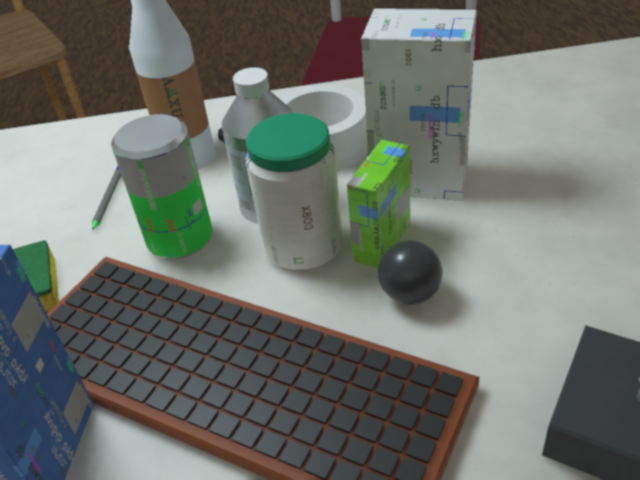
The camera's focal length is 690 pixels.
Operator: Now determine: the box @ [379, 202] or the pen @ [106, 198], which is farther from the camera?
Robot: The pen, it's more distant.
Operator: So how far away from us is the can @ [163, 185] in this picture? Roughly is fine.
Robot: The camera is 593 millimetres from the can @ [163, 185].
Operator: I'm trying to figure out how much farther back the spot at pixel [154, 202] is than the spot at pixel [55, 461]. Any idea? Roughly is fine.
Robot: 129 millimetres, approximately.
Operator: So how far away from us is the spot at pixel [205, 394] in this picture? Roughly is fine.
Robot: That's 515 millimetres.
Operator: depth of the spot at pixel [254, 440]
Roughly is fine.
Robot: About 478 millimetres.
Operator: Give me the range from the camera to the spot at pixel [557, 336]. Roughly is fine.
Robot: Around 542 millimetres.
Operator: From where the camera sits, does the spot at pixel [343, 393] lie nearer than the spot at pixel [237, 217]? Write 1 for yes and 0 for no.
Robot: 1
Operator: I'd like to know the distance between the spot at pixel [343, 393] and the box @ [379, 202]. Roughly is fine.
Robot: Somewhere around 161 millimetres.
